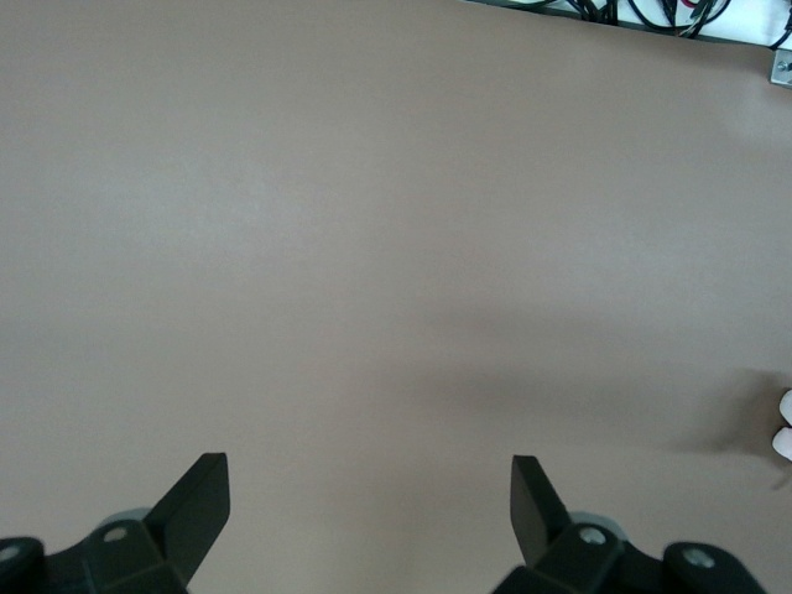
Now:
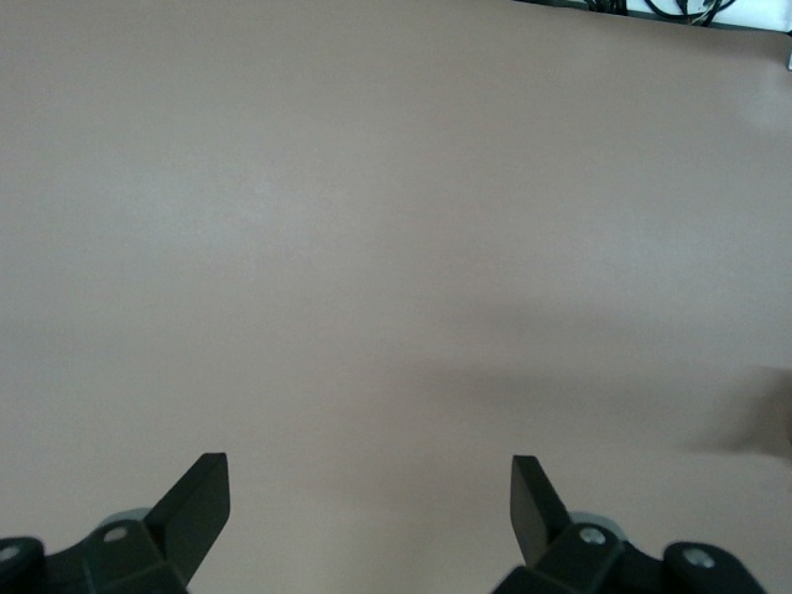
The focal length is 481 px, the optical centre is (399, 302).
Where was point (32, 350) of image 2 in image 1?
[19, 352]
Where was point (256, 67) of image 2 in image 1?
[252, 68]
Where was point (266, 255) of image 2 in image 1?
[261, 257]
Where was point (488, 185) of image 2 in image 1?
[482, 189]
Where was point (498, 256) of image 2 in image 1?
[491, 260]
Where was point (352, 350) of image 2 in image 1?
[346, 353]
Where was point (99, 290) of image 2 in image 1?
[89, 291]
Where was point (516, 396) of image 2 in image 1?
[508, 398]
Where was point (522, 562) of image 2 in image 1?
on the gripper
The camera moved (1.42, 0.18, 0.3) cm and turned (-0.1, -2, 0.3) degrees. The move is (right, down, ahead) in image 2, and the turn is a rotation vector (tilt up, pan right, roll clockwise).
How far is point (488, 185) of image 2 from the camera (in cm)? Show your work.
In image 1: (482, 189)
Lens distortion: small
With the camera's turn undone = (482, 189) rotated by (0.1, 2, -0.3) degrees = (499, 187)
Parallax in x = 499 - 488 = 11 px
Pixels from centre = 499 - 399 = 100 px
Depth = (focal length * move right - pixels from centre * move ahead) / parallax = (481 * 1.42 - 100 * 0.3) / 11 = (683.02 - 30) / 11 = 653.02 / 11 = 59.4 cm
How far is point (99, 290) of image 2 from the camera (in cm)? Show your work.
In image 1: (89, 291)
Lens distortion: small
With the camera's turn undone = (89, 291) rotated by (0.1, 2, -0.3) degrees = (112, 292)
Parallax in x = 112 - 99 = 13 px
Pixels from centre = 112 - 399 = -287 px
Depth = (focal length * move right - pixels from centre * move ahead) / parallax = (481 * 1.42 - (-287) * 0.3) / 13 = (683.02 - (-86.1)) / 13 = 769.12 / 13 = 59.2 cm
